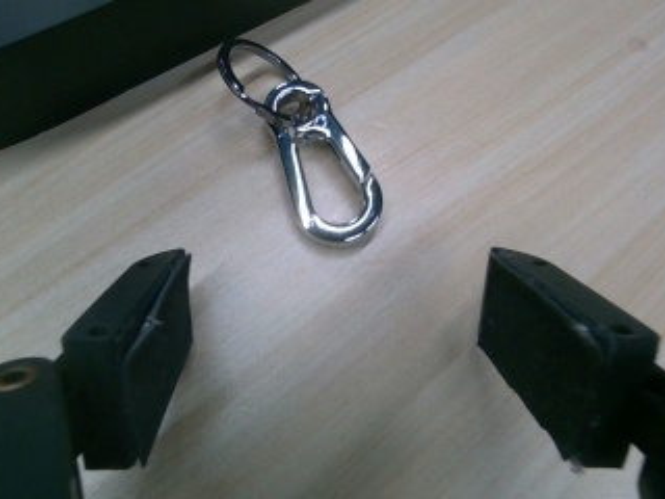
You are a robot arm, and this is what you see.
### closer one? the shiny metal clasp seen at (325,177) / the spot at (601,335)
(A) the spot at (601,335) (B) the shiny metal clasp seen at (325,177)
A

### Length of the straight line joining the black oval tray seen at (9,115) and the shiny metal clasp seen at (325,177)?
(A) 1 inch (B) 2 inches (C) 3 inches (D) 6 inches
C

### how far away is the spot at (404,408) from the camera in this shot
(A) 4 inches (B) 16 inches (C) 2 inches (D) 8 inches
A

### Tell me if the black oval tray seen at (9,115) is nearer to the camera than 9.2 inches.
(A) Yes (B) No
A

